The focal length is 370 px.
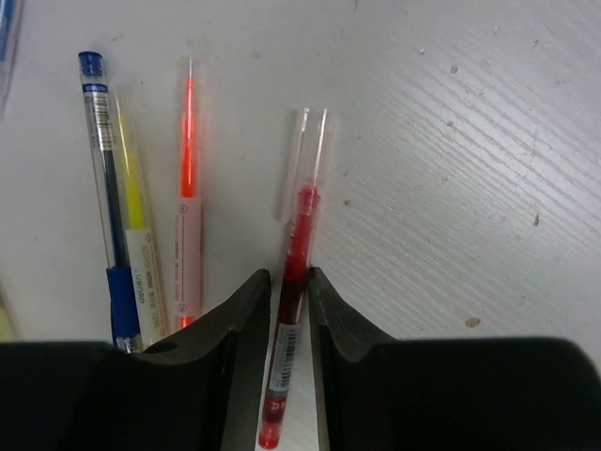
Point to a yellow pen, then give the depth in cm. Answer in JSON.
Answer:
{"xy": [136, 221], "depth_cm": 15.3}

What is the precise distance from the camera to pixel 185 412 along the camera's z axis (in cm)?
5.5

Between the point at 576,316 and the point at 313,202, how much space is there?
0.381 ft

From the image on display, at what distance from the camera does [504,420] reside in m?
0.03

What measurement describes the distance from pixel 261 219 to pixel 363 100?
0.203 feet

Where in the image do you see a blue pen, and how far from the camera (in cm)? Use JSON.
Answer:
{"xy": [108, 188], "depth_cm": 15.2}

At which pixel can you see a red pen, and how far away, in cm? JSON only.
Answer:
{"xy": [299, 236], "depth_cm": 14.6}

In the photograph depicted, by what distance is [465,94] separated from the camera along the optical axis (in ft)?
0.46

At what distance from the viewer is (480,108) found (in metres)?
0.14

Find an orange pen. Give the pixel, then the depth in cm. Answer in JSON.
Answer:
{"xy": [189, 236], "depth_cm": 15.1}

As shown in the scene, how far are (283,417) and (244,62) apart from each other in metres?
0.15

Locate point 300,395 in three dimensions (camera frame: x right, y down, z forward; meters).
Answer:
(-0.001, 0.073, 0.163)

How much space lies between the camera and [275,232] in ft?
0.50

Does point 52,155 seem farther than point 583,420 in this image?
Yes

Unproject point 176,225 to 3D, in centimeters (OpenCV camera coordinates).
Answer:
(-5.1, -0.1, 15.1)

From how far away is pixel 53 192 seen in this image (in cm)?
15.9

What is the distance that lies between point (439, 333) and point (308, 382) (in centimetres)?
6.0

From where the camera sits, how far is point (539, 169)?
14.2 cm

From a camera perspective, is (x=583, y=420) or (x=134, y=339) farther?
(x=134, y=339)

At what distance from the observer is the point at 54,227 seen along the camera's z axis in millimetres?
161

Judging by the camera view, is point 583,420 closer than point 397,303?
Yes
